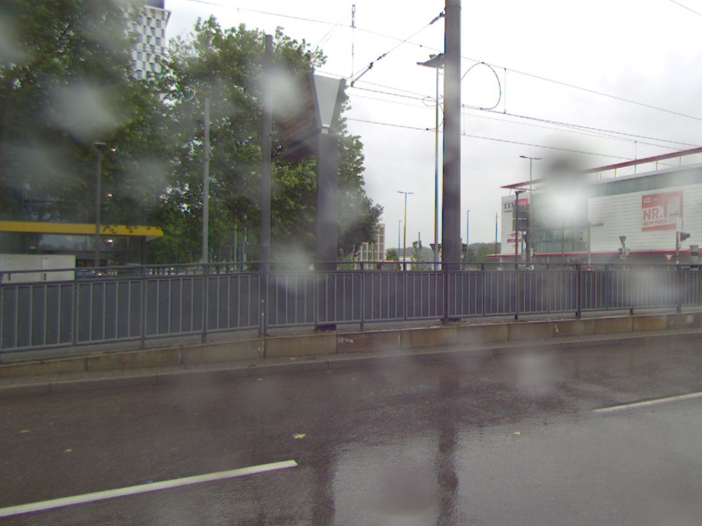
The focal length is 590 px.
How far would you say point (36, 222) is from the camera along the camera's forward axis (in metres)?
50.7

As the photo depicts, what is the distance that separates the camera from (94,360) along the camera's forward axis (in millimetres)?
7115

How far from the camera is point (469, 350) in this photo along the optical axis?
8.67m

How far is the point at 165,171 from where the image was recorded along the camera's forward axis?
123 ft

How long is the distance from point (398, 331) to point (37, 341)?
4.40 m

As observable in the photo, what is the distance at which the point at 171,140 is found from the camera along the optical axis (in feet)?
122

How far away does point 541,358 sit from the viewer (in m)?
9.74

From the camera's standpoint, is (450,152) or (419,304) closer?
(419,304)

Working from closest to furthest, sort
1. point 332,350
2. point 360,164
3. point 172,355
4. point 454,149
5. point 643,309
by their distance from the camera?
point 172,355, point 332,350, point 454,149, point 643,309, point 360,164

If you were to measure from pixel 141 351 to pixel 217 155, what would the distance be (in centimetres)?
3132

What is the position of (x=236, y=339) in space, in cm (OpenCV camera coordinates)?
(-141, 93, 779)

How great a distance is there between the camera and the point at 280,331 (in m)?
8.01

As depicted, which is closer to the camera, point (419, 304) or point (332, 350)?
point (332, 350)

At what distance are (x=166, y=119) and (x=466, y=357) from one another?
3370 cm

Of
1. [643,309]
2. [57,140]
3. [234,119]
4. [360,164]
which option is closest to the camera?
[643,309]

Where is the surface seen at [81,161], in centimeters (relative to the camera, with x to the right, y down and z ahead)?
(-1524, -560, 3642)

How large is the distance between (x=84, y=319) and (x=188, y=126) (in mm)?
33150

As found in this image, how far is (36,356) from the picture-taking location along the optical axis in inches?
274

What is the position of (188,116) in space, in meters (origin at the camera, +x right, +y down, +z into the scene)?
(-10.20, -9.01, 39.58)

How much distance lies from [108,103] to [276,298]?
26.3 metres

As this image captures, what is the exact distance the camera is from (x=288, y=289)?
8.16 meters

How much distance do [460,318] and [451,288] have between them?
520 mm

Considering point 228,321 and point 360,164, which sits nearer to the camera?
point 228,321
